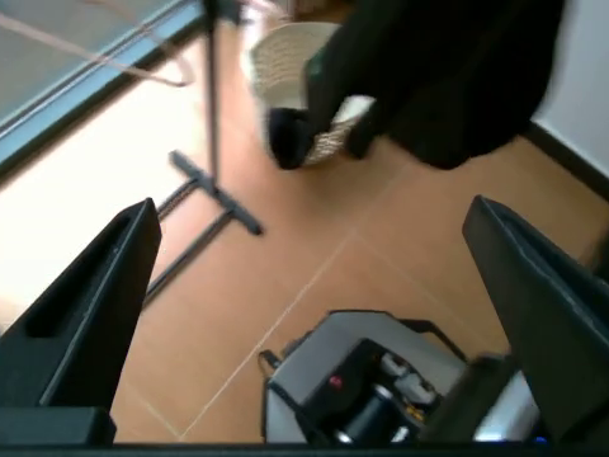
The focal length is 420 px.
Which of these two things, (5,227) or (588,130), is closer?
(5,227)

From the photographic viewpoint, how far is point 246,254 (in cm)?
129.2

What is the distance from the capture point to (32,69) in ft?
3.734

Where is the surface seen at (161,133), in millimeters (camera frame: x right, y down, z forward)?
(-475, -315, 1349)

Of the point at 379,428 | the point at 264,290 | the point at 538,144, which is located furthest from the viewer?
the point at 538,144

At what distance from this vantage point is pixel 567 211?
1.610m

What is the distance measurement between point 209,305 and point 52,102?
791 millimetres

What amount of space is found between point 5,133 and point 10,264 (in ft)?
1.273

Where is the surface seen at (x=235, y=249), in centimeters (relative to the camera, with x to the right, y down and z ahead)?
(-21.8, 6.3, 128.8)

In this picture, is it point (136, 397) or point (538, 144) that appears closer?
point (136, 397)

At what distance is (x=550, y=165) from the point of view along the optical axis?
1663 mm

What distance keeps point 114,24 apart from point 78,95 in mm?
261

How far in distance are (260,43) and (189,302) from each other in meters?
0.781

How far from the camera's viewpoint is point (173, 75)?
4.678 ft

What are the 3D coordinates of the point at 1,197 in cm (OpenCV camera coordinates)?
(-89.5, -9.3, 117.1)

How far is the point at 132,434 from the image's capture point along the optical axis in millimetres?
1072

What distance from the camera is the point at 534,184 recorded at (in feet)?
5.309

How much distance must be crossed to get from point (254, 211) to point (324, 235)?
242mm

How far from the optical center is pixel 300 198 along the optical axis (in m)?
1.395

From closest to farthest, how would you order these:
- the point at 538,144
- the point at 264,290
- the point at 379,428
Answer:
the point at 379,428, the point at 264,290, the point at 538,144

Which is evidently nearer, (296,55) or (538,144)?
(296,55)

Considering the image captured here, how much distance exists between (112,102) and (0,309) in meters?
0.717

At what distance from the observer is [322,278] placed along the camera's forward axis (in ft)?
4.335
